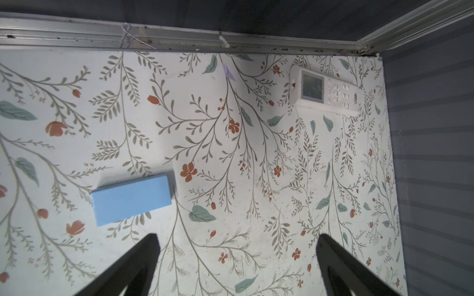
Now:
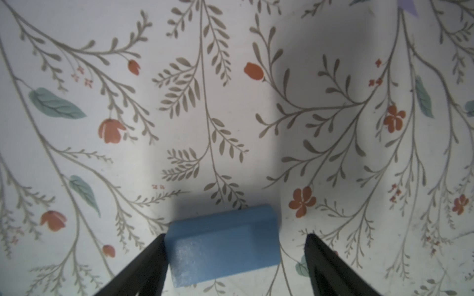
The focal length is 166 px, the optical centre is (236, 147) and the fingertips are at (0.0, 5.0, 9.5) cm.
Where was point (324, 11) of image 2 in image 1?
[189, 75]
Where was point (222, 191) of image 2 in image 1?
[135, 166]
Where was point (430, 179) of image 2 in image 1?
[259, 157]
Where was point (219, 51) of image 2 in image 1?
[132, 89]
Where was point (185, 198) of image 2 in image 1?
[109, 172]
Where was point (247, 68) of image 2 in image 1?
[149, 98]
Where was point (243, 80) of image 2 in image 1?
[147, 103]
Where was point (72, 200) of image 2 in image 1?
[16, 175]
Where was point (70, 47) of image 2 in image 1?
[32, 80]
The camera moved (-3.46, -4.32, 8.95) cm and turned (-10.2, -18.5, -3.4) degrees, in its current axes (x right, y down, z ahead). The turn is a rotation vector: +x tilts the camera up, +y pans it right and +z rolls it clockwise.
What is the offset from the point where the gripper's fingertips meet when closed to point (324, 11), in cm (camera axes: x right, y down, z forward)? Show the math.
In image 1: (189, 75)
Lens distortion: small
Without the rotation = (189, 75) rotated by (10.2, 18.5, 3.4) degrees = (248, 39)
Shift in x = 248 - 324 = -76 px
Pixels from centre = 248 - 236 = 12 px
Depth = (focal length × move right - pixels from centre × move ahead) / shift = (166 × (-3.46) - 12 × 8.95) / (-76) = (-574.36 - 107.4) / (-76) = -681.76 / (-76) = 9.0 cm
Right of the camera ≈ 4.7 cm
Down from the camera ≈ -6.9 cm
From the fingertips = (right, down, depth) - fingertips = (4.7, -6.9, 9.0) - (0.0, 5.0, 9.5) = (4.7, -11.9, -0.5) cm
If I closed now, would that point be between the fingertips? no
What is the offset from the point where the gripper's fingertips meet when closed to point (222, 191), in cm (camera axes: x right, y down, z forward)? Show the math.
In image 1: (135, 166)
Lens distortion: small
Without the rotation = (135, 166) rotated by (10.2, 18.5, 3.4) degrees = (198, 132)
Shift in y = 132 - 191 = -59 px
Pixels from centre = 132 - 147 = -15 px
Depth = (focal length × move down - pixels from centre × move ahead) / shift = (166 × (-4.32) - (-15) × 8.95) / (-59) = (-717.12 - (-134.25)) / (-59) = -582.87 / (-59) = 9.9 cm
Right of the camera ≈ -0.9 cm
Down from the camera ≈ 2.4 cm
From the fingertips = (right, down, depth) - fingertips = (-0.9, 2.4, 9.9) - (0.0, 5.0, 9.5) = (-0.9, -2.6, 0.4) cm
If I closed now, would that point be between the fingertips? no
